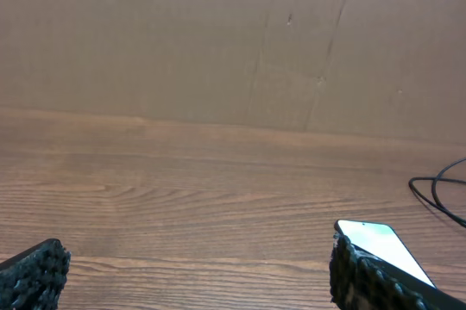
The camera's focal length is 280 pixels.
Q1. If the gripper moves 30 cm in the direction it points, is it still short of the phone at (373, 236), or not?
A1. No

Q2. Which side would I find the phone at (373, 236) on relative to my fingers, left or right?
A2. Right

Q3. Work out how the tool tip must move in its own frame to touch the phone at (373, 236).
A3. Right by 21.8 cm; down by 17.6 cm; forward by 20.3 cm

